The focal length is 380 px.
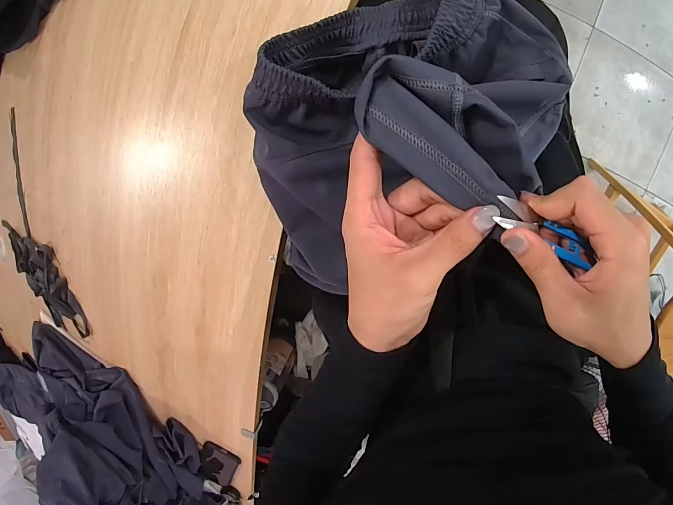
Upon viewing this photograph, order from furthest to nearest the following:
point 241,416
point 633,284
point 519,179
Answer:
point 241,416 > point 519,179 > point 633,284

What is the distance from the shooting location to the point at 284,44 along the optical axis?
28.1 centimetres

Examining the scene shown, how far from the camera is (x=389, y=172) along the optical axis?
10.34 inches

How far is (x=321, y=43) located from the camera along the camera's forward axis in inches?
11.69

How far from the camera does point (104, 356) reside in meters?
0.61

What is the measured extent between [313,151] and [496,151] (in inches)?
5.87

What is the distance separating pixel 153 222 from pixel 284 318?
20.79 inches

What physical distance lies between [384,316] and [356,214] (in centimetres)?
7.0

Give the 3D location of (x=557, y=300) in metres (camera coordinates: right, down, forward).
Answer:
(0.136, 0.031, 0.209)

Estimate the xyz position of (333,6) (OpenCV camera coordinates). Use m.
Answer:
(-0.015, -0.224, 0.300)

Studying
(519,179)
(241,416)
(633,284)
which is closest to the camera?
(633,284)

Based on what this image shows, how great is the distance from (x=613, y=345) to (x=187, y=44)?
477 millimetres

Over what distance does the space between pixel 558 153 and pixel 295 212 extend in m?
0.26

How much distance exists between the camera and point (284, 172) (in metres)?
0.33

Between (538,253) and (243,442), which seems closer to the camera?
(538,253)

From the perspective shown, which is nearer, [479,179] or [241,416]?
[479,179]

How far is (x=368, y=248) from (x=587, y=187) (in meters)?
0.15

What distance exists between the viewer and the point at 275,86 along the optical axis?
11.05 inches

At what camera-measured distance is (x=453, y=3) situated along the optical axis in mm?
238

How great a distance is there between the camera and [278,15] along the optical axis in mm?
315

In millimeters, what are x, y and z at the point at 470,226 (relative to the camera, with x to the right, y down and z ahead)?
(84, -17, 230)

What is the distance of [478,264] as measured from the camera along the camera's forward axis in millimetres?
400
